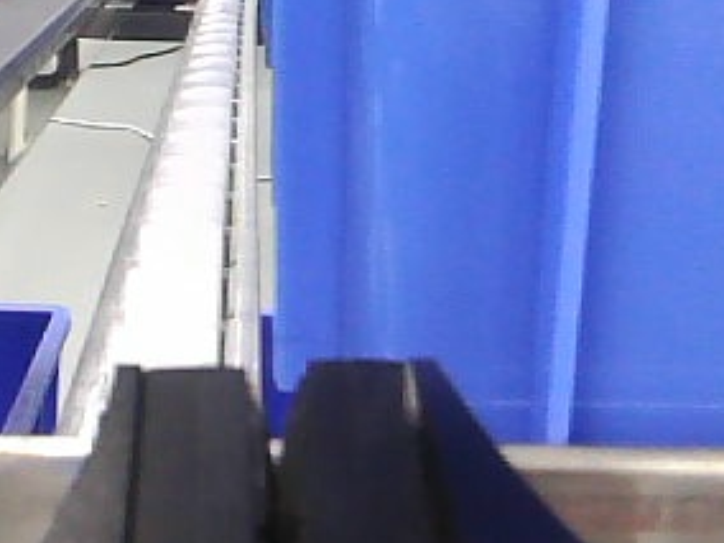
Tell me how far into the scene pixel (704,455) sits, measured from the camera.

About 19.9 cm.

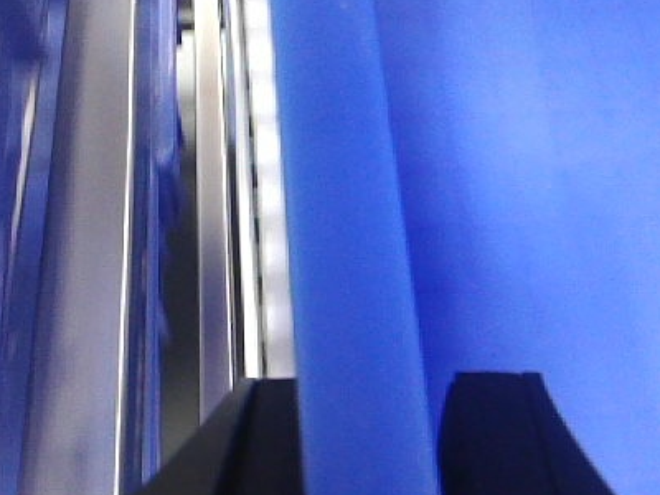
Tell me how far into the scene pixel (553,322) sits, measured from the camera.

About 26.3 cm.

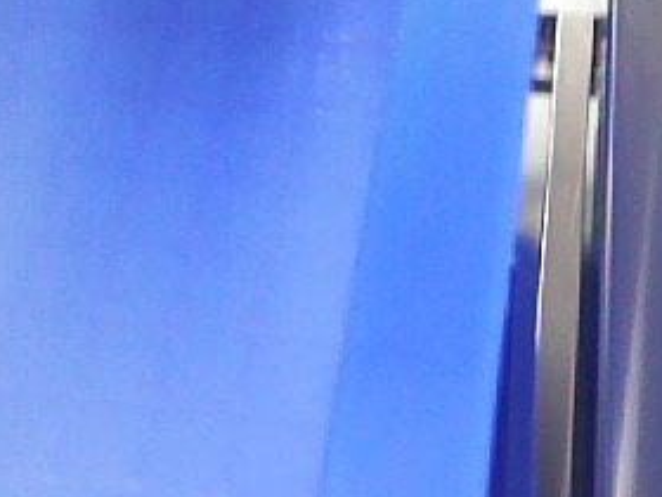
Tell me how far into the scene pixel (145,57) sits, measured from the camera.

About 31.7 cm.

